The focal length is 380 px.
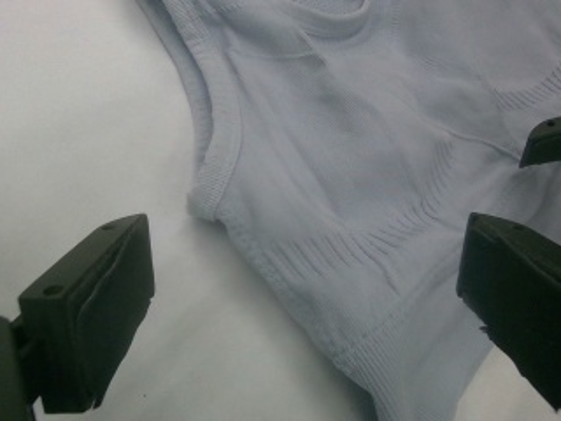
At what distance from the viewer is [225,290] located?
0.528ft

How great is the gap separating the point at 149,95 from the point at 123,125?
0.024 meters

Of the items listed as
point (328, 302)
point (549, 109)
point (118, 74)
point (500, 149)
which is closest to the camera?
point (328, 302)

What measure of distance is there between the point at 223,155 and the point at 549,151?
0.503 ft

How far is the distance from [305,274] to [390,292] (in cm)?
3.5

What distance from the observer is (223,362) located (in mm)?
147

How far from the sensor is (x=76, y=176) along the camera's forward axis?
6.56 inches

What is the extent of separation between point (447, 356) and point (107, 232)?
0.506 ft

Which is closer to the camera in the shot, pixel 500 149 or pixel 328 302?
pixel 328 302

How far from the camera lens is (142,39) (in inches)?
8.56

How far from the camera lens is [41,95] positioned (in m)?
0.181

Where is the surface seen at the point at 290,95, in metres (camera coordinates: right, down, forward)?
(0.005, -0.063, 0.208)

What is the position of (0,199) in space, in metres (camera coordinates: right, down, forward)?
(-0.116, -0.005, 0.153)

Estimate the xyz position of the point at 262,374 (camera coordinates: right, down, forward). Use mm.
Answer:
(-7, 64, 149)

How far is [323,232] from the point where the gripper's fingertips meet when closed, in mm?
42

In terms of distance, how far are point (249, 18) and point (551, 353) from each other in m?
0.207

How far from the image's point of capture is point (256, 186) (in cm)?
16.4

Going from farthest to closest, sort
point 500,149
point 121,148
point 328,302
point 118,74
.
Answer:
point 500,149, point 118,74, point 121,148, point 328,302

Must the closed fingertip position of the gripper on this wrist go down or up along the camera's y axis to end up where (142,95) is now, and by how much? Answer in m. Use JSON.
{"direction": "up", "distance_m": 0.068}

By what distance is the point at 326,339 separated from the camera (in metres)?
0.138

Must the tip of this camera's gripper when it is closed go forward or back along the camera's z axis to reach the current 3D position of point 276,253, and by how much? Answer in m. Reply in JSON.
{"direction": "forward", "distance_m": 0.038}

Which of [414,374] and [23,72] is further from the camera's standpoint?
[23,72]

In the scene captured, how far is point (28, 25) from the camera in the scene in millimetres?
200

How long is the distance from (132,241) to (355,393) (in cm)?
11.7

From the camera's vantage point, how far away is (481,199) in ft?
0.676

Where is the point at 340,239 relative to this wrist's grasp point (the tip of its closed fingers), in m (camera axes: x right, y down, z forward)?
(0.019, 0.004, 0.042)

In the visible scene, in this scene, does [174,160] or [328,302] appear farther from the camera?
[174,160]
